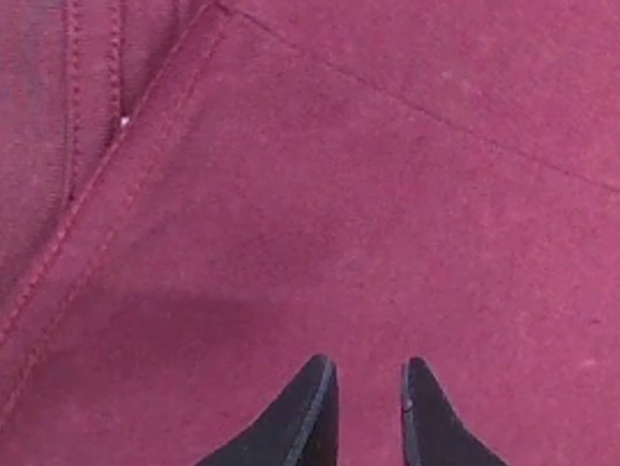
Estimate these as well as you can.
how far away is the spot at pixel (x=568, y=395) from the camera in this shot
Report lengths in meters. Approximately 0.204 m.
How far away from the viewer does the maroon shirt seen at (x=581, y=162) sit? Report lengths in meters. I'd estimate 0.191 m.
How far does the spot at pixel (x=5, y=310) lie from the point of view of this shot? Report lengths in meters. I'd say 0.180 m.
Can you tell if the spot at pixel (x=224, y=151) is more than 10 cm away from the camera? yes
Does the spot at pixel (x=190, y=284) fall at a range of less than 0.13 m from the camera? no
